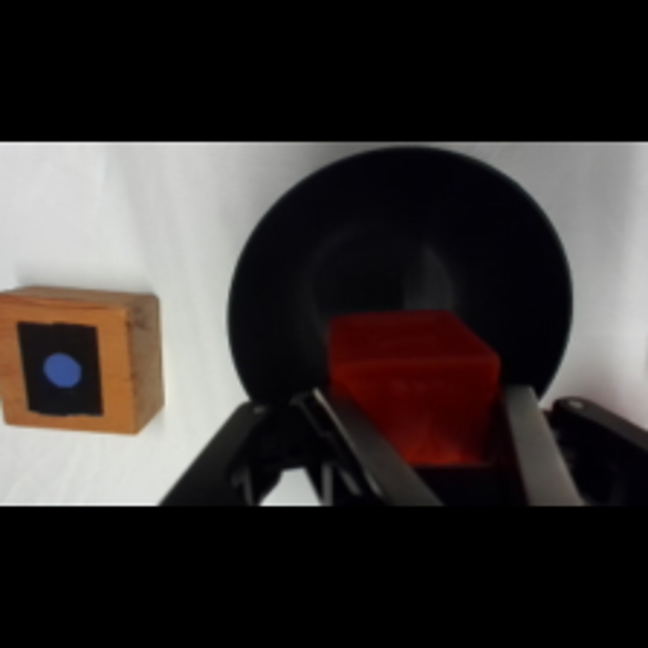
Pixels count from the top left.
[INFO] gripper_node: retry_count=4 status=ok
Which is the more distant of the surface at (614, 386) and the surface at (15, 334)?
Given the surface at (614, 386) and the surface at (15, 334), the farther one from the lens is the surface at (614, 386).
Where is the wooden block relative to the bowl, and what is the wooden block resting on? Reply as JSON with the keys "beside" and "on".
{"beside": "bowl", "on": "white cloth"}
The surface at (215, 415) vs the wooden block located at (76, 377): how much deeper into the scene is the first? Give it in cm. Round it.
The surface at (215, 415) is more remote from the camera than the wooden block located at (76, 377) by 5 centimeters.
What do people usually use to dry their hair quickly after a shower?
A hair dryer.
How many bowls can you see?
I can see one bowl.
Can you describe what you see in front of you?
My gripper's fingers are around a red block, with a round black bowl behind it. Off to the left sits a wooden block with a black patch and a blue dot on its face. Everything is set against a white, cloth-like surface.
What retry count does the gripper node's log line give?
The log line gives a retry count of 4.
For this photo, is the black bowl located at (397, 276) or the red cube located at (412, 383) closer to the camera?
Checking the black bowl located at (397, 276) against the red cube located at (412, 383), the one with less depth is the red cube.
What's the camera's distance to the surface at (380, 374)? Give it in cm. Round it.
From the lens, the surface at (380, 374) is about 11 centimeters away.
